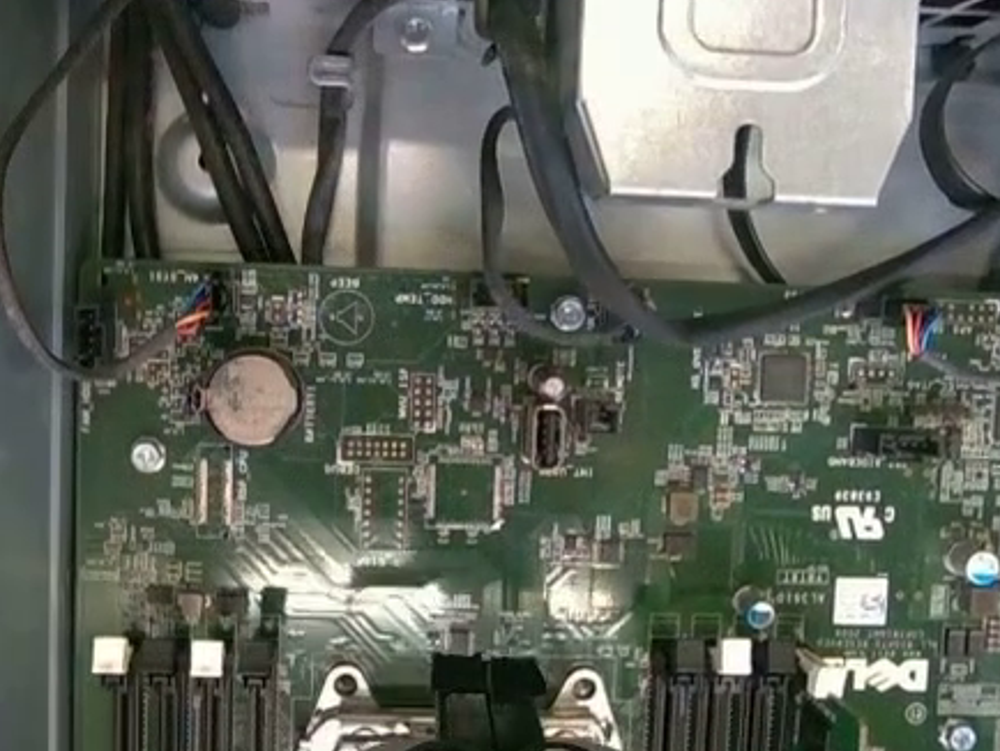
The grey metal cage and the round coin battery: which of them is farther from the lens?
the round coin battery
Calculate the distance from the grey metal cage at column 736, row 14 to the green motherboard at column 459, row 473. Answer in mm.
about 121 mm
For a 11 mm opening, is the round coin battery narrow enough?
no
